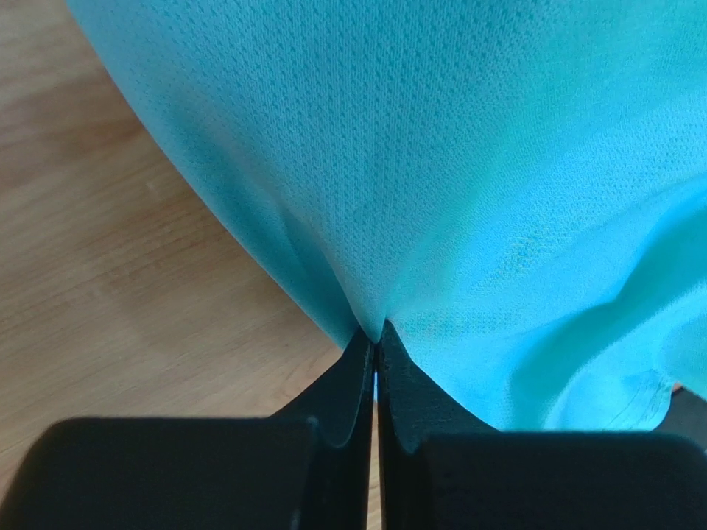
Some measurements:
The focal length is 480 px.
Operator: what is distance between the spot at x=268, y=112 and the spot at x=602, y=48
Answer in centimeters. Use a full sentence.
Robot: The real-world distance between the spot at x=268, y=112 and the spot at x=602, y=48 is approximately 9.0 cm.
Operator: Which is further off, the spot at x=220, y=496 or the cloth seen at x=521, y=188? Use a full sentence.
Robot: When the spot at x=220, y=496 and the cloth seen at x=521, y=188 are compared by camera distance, the farther is the cloth seen at x=521, y=188.
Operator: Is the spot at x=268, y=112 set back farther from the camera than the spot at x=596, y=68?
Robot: No
